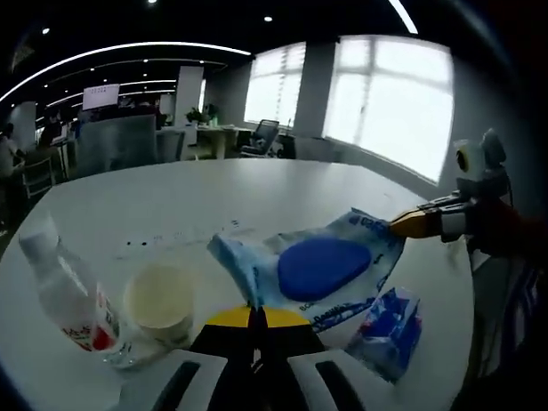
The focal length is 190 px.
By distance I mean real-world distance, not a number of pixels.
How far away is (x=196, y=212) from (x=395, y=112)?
237.9cm

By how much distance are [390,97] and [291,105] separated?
5.914ft

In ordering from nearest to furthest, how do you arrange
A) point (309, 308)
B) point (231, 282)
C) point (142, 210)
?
point (309, 308)
point (231, 282)
point (142, 210)

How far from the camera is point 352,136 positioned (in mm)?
2297

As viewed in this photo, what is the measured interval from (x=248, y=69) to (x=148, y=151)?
4.151 metres

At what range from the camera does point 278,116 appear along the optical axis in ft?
10.966

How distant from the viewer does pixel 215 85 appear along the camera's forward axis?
4.904 m

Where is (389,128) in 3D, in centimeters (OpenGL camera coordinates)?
(139.9, 95.5, -184.2)

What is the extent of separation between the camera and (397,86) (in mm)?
1561

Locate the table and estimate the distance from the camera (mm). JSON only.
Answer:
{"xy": [284, 192], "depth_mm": 564}

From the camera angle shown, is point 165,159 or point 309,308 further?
point 165,159

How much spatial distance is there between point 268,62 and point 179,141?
11.491 feet

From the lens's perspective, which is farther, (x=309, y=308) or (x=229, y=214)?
(x=229, y=214)

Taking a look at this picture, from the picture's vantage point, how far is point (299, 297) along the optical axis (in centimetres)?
12.9

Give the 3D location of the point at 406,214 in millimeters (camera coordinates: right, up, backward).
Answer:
(147, -8, -170)

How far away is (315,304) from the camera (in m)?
0.126

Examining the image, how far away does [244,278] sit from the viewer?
118 mm

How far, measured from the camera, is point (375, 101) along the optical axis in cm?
187.8
